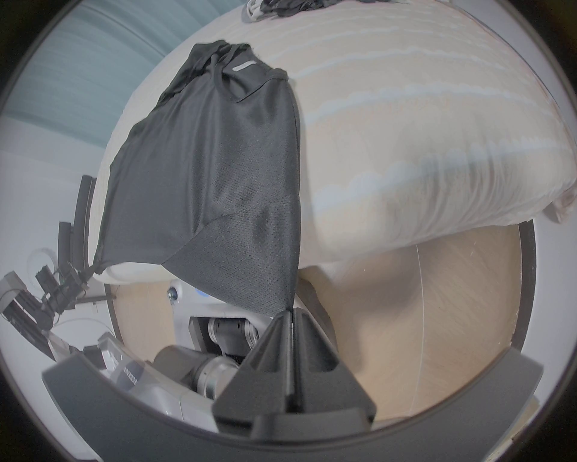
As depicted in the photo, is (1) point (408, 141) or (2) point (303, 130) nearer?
(1) point (408, 141)

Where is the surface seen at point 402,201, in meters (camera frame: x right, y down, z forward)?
(0.085, -0.022, 0.098)

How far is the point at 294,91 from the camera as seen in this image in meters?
0.127

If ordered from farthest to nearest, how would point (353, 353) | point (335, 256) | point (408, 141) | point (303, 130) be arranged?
point (353, 353)
point (335, 256)
point (303, 130)
point (408, 141)

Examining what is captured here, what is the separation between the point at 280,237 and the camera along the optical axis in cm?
11.1

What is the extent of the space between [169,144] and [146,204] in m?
0.093

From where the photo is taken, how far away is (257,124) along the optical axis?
123 mm

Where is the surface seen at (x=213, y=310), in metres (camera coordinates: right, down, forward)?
(-0.188, 0.200, 0.346)

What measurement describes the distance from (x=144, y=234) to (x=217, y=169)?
0.527ft

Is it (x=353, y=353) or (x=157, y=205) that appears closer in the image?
(x=157, y=205)

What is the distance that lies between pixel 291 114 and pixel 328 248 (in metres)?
0.120

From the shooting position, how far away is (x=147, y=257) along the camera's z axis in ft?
0.583

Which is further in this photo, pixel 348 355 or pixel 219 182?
pixel 348 355

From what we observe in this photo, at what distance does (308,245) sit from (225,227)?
0.073m

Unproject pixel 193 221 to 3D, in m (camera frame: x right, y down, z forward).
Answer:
(-0.095, -0.010, 0.142)

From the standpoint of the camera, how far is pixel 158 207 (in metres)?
0.166

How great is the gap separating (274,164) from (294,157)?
16 mm

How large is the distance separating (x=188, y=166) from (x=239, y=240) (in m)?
0.109

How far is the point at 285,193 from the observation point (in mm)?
111

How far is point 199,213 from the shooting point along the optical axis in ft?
0.462

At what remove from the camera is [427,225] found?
0.344 ft

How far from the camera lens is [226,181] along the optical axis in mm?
126

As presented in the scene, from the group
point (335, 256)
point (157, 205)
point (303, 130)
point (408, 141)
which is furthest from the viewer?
point (157, 205)
